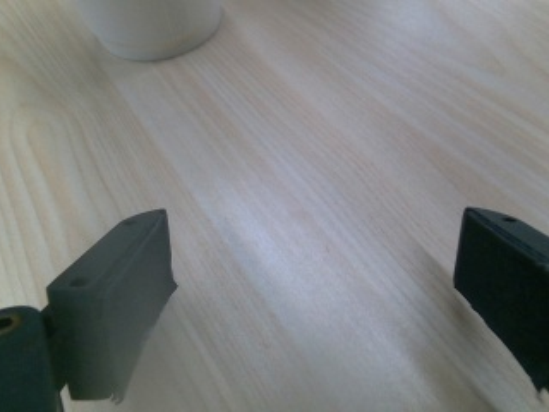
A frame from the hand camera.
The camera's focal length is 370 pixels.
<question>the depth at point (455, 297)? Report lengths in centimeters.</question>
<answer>10.8 cm.</answer>
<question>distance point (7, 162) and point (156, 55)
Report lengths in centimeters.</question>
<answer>7.3 cm.</answer>
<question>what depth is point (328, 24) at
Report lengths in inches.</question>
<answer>6.8 in.</answer>
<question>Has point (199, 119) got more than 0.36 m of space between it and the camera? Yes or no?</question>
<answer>No.</answer>
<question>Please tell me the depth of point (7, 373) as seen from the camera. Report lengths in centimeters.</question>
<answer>4.9 cm.</answer>
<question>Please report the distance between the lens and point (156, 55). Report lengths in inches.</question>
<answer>6.4 in.</answer>
